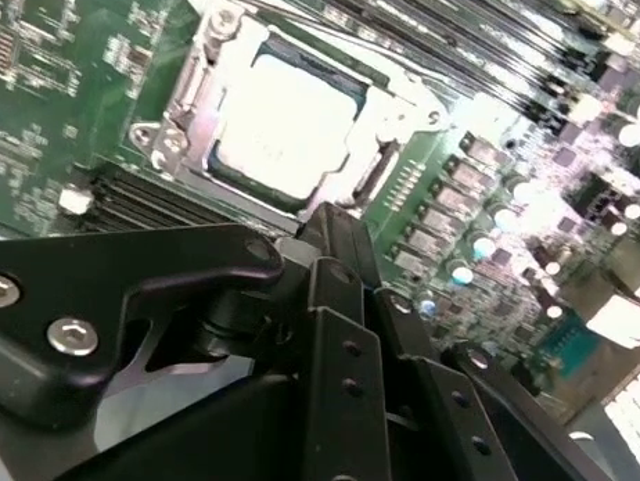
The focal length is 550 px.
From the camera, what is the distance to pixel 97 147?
211 millimetres

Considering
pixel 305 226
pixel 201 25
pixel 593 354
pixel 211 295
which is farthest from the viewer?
pixel 593 354

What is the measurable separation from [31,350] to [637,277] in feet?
0.714

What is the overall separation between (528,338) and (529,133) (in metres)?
0.096

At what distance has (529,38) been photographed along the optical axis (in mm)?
195

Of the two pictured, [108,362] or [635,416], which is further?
[635,416]

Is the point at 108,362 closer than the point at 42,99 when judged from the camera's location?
Yes

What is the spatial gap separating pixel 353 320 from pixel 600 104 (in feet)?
0.445

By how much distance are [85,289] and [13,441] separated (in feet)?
0.077

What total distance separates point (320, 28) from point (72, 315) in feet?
0.487

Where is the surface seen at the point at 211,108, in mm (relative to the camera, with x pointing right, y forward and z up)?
(-39, 198, 47)

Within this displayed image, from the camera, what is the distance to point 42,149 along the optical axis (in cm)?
21.1

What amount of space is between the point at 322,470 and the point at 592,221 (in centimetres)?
19.0

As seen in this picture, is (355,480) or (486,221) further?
(486,221)

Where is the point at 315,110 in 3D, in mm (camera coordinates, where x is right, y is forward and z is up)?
(-2, 198, 46)

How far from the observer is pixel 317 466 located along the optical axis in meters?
0.066

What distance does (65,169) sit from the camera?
0.705 ft

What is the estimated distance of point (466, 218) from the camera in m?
0.226

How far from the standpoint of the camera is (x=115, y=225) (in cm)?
22.3

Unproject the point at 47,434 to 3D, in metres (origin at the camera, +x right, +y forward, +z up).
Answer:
(-0.036, 0.069, -0.025)

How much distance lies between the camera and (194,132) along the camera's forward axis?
0.202 m

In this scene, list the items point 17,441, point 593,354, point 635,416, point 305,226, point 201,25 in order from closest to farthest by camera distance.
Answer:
point 17,441 → point 305,226 → point 201,25 → point 635,416 → point 593,354

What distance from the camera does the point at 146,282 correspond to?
0.290 feet
